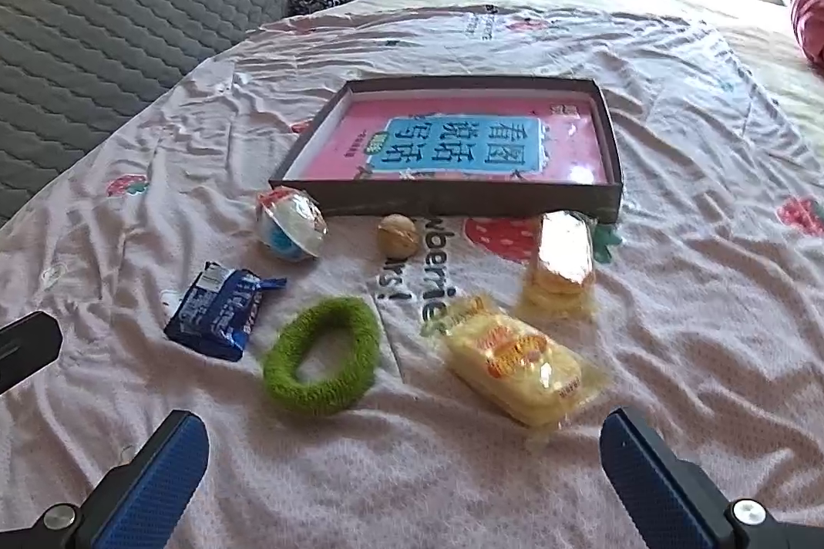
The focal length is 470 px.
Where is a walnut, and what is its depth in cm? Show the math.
Position in the image: (395, 235)
Edges: (398, 214), (398, 261)
Span in the image = 261 - 214 = 47 px
True span ≈ 3.5 cm
Distance from the camera = focal length × true span / span in the image = 470 × 3.5 / 47 = 35.0 cm
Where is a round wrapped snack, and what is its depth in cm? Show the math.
Position in the image: (291, 223)
Edges: (258, 224), (326, 224)
Span in the image = 326 - 258 = 68 px
True span ≈ 5.3 cm
Distance from the camera = focal length × true span / span in the image = 470 × 5.3 / 68 = 36.6 cm
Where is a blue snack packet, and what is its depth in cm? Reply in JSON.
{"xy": [222, 311], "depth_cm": 30.1}
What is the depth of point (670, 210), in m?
0.350
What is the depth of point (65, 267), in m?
0.401
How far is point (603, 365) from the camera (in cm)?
24.1
